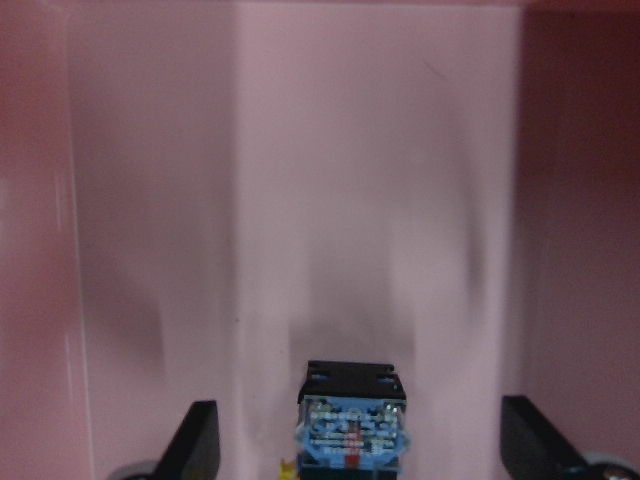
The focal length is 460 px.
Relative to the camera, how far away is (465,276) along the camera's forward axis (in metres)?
0.168

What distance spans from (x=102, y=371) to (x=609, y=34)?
0.216 metres

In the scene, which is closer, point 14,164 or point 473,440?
point 14,164

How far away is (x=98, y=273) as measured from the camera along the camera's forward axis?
169 millimetres

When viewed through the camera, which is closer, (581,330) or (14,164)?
(14,164)

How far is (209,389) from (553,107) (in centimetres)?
16.0

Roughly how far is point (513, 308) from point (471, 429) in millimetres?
49

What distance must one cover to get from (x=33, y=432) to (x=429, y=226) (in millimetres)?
150

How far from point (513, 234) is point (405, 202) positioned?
4.0cm

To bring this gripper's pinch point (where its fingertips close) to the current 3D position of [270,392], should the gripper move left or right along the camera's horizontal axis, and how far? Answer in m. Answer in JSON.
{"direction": "left", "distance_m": 0.031}

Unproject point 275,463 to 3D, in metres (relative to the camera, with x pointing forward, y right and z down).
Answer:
(0.179, -0.018, 0.086)

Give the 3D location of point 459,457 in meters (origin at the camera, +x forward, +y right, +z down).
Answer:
(0.178, 0.053, 0.083)

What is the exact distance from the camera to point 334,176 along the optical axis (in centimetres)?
16.4

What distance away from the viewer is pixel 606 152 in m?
0.161

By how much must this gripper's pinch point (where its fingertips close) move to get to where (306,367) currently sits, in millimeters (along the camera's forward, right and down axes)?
(13, -18, -11)

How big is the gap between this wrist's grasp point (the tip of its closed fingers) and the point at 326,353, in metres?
0.023

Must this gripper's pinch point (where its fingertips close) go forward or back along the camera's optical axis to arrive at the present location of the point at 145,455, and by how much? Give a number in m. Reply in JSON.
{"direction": "forward", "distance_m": 0.019}

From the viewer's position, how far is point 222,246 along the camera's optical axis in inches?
6.60

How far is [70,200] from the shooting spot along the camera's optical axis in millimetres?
165

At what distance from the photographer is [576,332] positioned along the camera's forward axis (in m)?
0.170

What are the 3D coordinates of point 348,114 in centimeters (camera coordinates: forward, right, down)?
(16.1, 0.9, -4.4)

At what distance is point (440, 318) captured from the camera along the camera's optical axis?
0.559 ft

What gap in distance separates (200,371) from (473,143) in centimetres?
12.9

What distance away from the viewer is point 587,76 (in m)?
0.158
